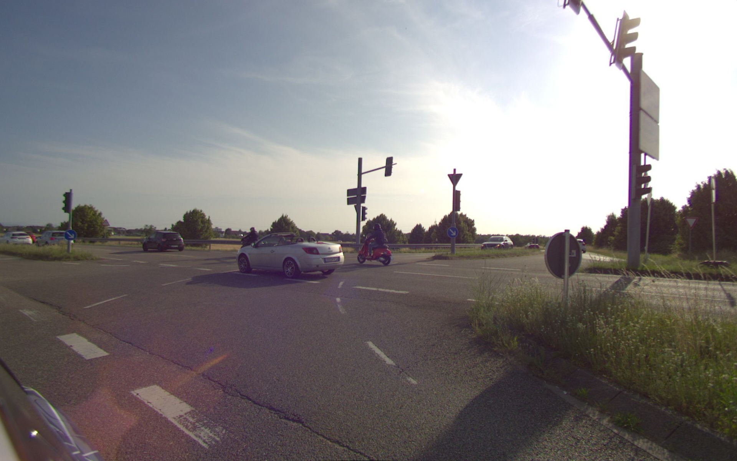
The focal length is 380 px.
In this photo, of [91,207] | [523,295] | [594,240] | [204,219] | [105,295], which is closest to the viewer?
[523,295]

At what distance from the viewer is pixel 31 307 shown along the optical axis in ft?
25.2

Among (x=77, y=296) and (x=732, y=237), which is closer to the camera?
(x=77, y=296)

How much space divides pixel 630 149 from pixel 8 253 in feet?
119

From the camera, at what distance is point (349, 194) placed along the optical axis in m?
31.7

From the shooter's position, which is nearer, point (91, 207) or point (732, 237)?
point (732, 237)

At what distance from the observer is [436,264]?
16865 millimetres

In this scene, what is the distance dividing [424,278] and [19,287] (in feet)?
37.1

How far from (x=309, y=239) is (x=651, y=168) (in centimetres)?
1148

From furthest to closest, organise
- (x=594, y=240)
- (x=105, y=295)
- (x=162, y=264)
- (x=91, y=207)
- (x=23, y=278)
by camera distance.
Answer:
(x=594, y=240) → (x=91, y=207) → (x=162, y=264) → (x=23, y=278) → (x=105, y=295)

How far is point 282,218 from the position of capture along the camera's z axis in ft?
172

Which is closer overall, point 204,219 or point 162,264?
point 162,264

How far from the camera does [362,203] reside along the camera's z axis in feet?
99.9

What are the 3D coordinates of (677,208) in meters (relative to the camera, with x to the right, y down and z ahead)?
(39.64, -2.53, 48.28)

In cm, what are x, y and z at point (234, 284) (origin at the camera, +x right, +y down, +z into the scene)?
(-361, 151, 1078)

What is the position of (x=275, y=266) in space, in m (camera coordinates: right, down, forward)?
(-2.78, 1.17, 12.23)

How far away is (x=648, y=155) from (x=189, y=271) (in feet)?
55.6

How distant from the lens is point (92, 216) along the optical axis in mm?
54529

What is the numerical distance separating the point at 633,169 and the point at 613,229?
58584 mm

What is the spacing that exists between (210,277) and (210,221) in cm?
4241

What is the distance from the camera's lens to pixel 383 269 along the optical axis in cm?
1484

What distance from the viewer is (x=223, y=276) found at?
12743mm

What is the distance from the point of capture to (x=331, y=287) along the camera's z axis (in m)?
9.82
